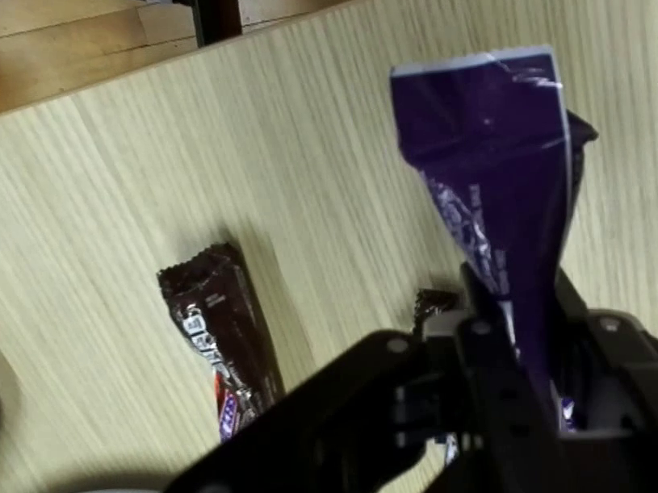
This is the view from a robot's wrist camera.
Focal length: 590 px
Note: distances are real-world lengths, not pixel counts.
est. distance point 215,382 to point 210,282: 6.6 cm
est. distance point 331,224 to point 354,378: 14.6 cm
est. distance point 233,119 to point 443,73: 13.0 cm
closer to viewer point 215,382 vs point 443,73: Point 443,73
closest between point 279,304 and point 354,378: Point 354,378
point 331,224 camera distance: 25.3 cm
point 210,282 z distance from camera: 24.9 cm
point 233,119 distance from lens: 24.3 cm
